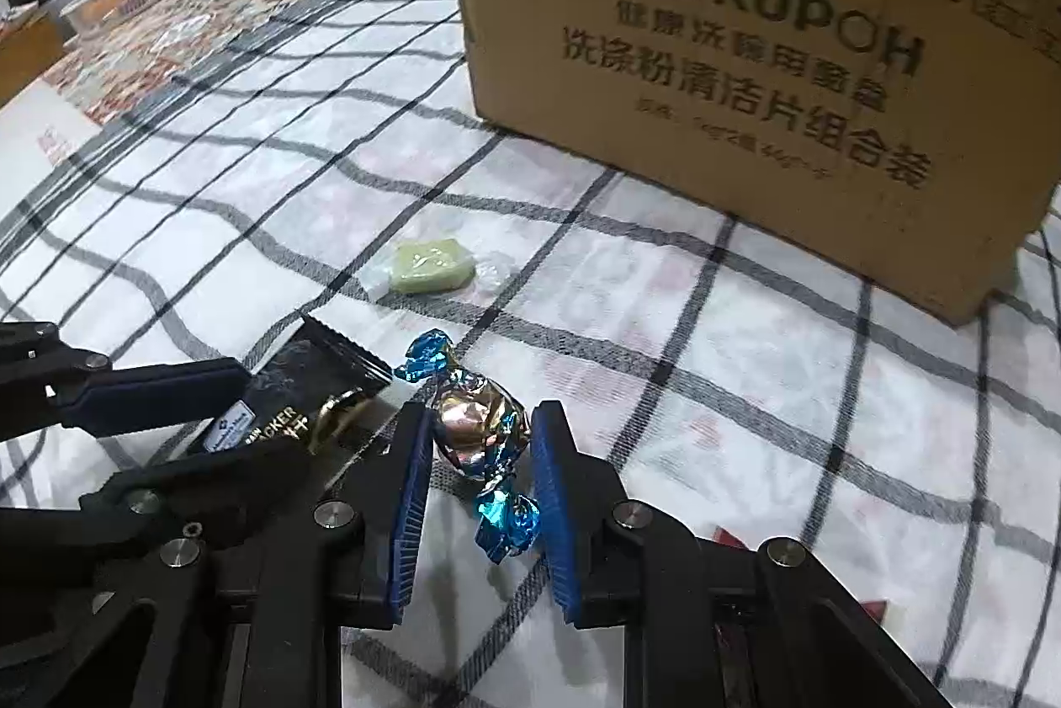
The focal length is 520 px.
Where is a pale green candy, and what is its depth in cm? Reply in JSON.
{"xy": [432, 264], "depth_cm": 17.5}
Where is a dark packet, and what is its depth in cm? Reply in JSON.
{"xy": [320, 379], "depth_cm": 14.1}
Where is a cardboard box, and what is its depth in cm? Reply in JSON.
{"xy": [830, 25], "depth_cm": 10.7}
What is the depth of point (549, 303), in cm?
16.9
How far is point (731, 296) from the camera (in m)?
0.162
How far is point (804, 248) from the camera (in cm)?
16.9
